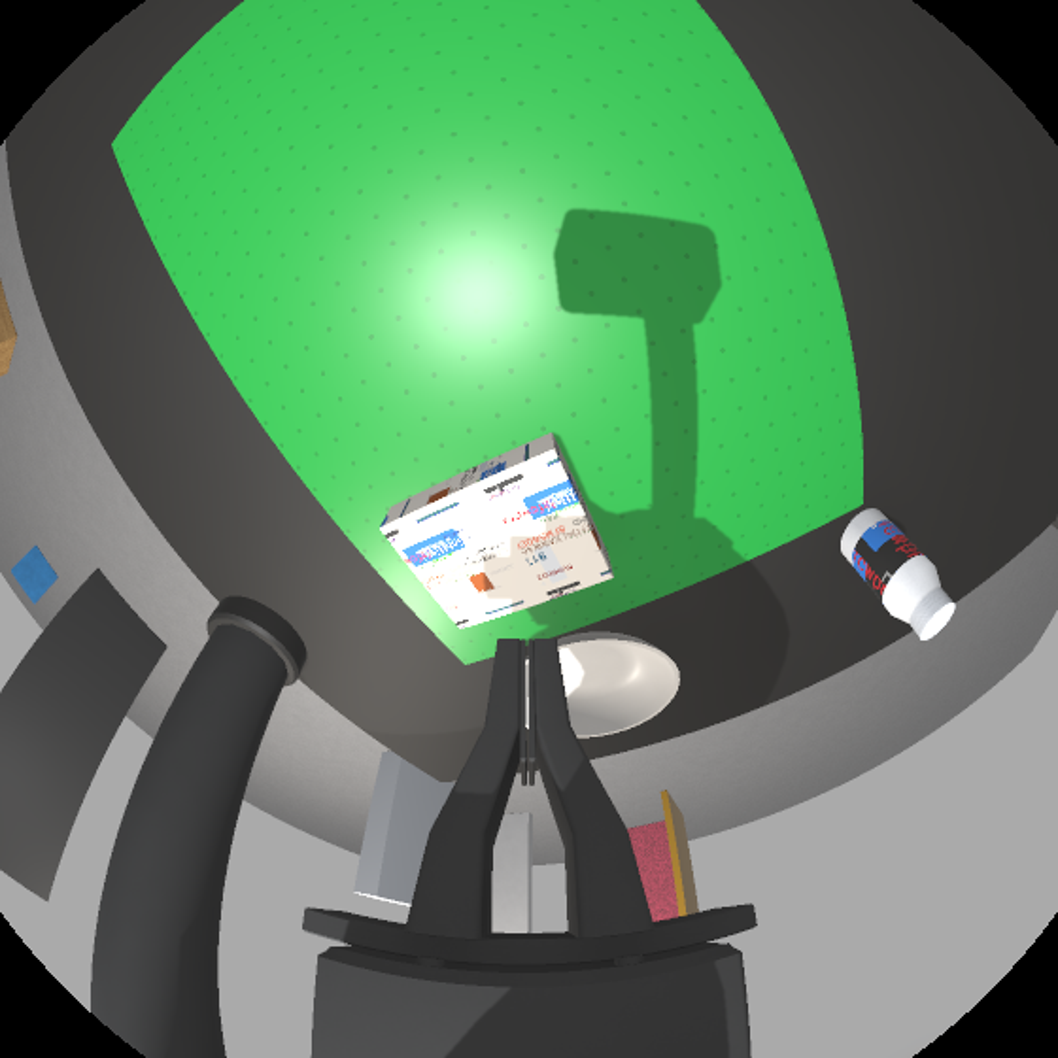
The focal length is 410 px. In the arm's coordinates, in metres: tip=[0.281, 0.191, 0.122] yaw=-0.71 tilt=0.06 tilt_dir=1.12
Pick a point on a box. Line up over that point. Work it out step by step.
Box: pixel (501, 535)
Going straight down, the gripper lands at: (529, 509)
Gap right in the picture ≈ -0.014 m
Gap up in the picture ≈ -0.015 m
Picture right, in the arm's axes = (cos(yaw), sin(yaw)) = (cos(-0.71), sin(-0.71)) = (0.758, -0.652)
Picture up, in the arm's axes = (-sin(yaw), cos(yaw)) = (0.652, 0.758)
Move = gap right × picture right + gap up × picture up = -0.014 × (0.758, -0.652) + (-0.015) × (0.652, 0.758) = (-0.020, -0.002) m
Target = tip + move = (0.281, 0.191) + (-0.020, -0.002) = (0.261, 0.189) m
Distance to move = √((-0.020)² + (-0.002)²) = 0.02010 m
Lined up already (within 0.02 m)? 0.02010 ≥ 0.02, so no
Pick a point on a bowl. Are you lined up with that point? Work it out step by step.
Bowl: pixel (613, 681)
Going straight down, the gripper lands at: (529, 509)
Gap right in the picture ≈ 0.064 m
Gap up in the picture ≈ -0.160 m
Picture right, in the arm's axes = (cos(yaw), sin(yaw)) = (cos(-0.71), sin(-0.71)) = (0.758, -0.652)
Picture up, in the arm's axes = (-sin(yaw), cos(yaw)) = (0.652, 0.758)
Move = gap right × picture right + gap up × picture up = 0.064 × (0.758, -0.652) + (-0.160) × (0.652, 0.758) = (-0.056, -0.163) m
Target = tip + move = (0.281, 0.191) + (-0.056, -0.163) = (0.225, 0.028) m
Distance to move = √((-0.056)² + (-0.163)²) = 0.172 m
Lined up (within 0.02 m)? 0.172 ≥ 0.02, so no
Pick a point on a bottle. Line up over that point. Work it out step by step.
Bottle: pixel (896, 573)
Going straight down, the gripper lands at: (529, 509)
Gap right in the picture ≈ 0.217 m
Gap up in the picture ≈ -0.021 m
Picture right, in the arm's axes = (cos(yaw), sin(yaw)) = (cos(-0.71), sin(-0.71)) = (0.758, -0.652)
Picture up, in the arm's axes = (-sin(yaw), cos(yaw)) = (0.652, 0.758)
Move = gap right × picture right + gap up × picture up = 0.217 × (0.758, -0.652) + (-0.021) × (0.652, 0.758) = (0.151, -0.157) m
Target = tip + move = (0.281, 0.191) + (0.151, -0.157) = (0.432, 0.034) m
Distance to move = √(0.151² + (-0.157)²) = 0.218 m
Lined up already (within 0.02 m)? 0.218 ≥ 0.02, so no
